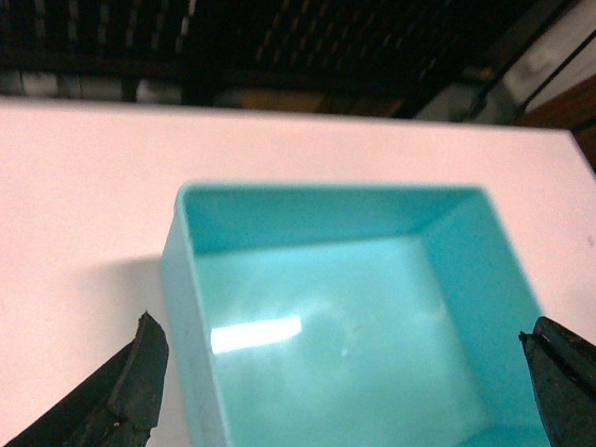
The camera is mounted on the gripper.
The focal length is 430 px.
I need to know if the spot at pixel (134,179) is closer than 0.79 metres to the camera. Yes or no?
Yes.
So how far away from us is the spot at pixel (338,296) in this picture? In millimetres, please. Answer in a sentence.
The camera sees the spot at pixel (338,296) at a depth of 392 millimetres.
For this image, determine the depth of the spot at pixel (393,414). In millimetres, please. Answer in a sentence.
Looking through the camera, the spot at pixel (393,414) is about 361 millimetres away.
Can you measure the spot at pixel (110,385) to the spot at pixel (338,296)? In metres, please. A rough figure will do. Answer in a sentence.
The spot at pixel (338,296) lies at a distance from the spot at pixel (110,385) of about 0.32 metres.
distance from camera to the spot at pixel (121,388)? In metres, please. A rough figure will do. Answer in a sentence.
Seen from the camera, the spot at pixel (121,388) lies at a depth of 0.08 metres.
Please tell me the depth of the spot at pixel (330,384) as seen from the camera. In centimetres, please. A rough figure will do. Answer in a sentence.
The spot at pixel (330,384) has a depth from the camera of 35 centimetres.
